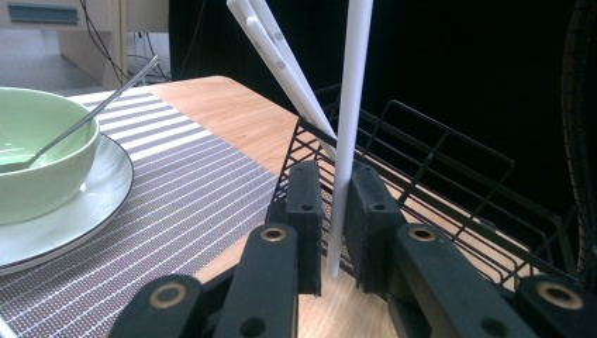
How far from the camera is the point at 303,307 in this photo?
249 millimetres

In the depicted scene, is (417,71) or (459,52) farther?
(417,71)

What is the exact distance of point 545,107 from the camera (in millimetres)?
552

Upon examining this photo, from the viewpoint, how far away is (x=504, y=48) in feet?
1.86

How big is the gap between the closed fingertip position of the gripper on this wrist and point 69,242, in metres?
0.19

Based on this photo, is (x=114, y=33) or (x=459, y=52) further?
(x=114, y=33)

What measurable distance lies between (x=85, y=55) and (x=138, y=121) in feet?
4.86

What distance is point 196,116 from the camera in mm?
442

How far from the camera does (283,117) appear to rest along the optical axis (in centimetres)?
52.7

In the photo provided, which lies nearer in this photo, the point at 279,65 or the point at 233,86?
the point at 279,65

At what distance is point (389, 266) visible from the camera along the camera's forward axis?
0.08 m

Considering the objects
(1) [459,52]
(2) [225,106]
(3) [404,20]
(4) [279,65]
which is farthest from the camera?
(3) [404,20]

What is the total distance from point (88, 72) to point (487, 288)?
191.1 centimetres

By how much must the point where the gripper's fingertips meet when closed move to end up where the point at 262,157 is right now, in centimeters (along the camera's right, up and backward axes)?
(-5.7, 2.2, -29.7)

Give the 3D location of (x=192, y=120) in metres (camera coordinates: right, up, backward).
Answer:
(-0.148, 0.067, -0.429)

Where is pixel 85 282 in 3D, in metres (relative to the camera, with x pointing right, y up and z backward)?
(-0.151, -0.081, -0.214)

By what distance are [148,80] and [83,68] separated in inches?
12.27

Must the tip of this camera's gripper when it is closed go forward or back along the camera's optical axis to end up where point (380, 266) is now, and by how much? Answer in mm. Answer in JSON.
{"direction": "back", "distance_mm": 33}

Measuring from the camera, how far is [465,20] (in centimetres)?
59.4

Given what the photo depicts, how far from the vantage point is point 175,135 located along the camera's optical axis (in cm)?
38.9

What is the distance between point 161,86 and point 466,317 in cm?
52.1

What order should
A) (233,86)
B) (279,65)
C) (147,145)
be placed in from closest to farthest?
(279,65) < (147,145) < (233,86)

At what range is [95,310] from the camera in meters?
0.20

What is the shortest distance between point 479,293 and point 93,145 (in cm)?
25.8

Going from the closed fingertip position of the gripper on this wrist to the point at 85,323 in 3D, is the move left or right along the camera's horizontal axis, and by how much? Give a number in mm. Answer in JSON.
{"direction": "left", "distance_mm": 148}

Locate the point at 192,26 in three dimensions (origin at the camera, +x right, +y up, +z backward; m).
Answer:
(-0.446, 0.604, -1.286)

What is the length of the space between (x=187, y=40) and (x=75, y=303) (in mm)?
1337
